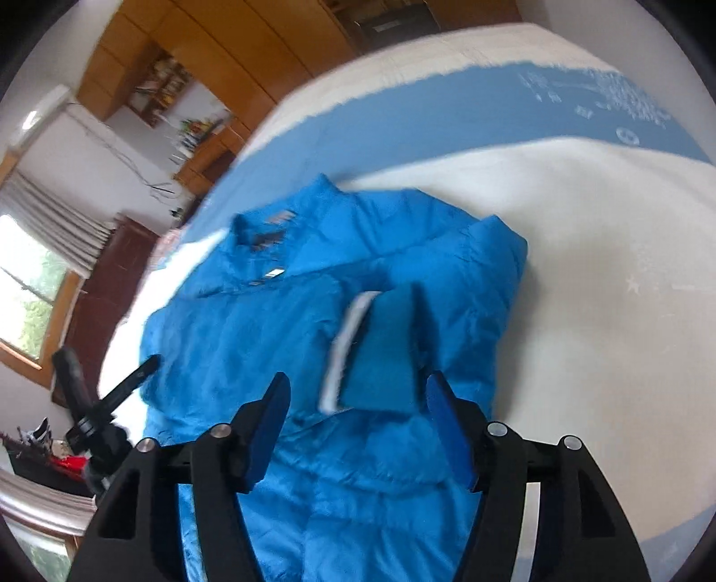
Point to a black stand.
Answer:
(103, 403)

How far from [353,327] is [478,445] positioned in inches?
3.96

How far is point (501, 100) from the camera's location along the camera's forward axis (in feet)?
0.79

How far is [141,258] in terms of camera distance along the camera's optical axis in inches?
72.08

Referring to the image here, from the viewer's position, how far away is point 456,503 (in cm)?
11.2

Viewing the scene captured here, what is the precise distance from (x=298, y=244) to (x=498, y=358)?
210 millimetres

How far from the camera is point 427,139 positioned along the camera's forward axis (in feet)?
0.87

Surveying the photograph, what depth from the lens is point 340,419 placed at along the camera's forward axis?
0.16 meters

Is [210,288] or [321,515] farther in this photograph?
[210,288]

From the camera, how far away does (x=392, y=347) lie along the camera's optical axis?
144 mm

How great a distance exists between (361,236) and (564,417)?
0.20 metres

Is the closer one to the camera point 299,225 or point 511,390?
point 511,390

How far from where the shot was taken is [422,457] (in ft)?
0.42

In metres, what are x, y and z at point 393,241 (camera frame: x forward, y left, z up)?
(0.204, -0.025, 0.050)

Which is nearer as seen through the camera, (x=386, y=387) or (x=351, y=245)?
(x=386, y=387)

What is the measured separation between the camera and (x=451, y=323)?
136 millimetres

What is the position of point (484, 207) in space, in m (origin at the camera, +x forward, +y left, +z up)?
(0.193, -0.099, 0.080)

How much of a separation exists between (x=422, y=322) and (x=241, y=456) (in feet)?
0.37
